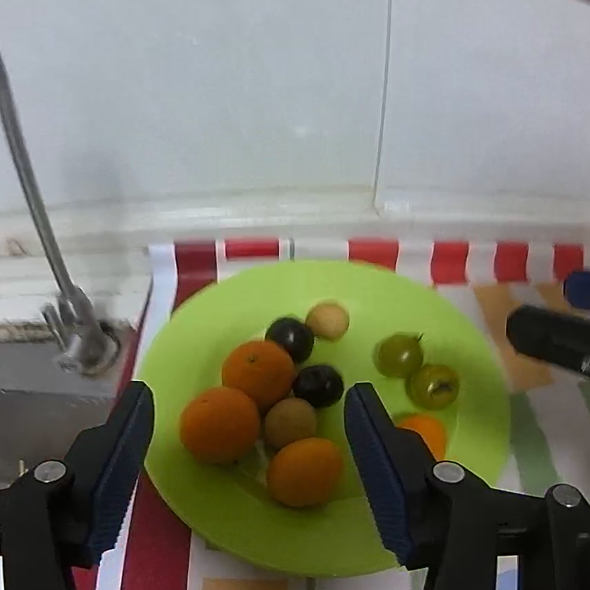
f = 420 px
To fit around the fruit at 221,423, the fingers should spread 0.04 metres.
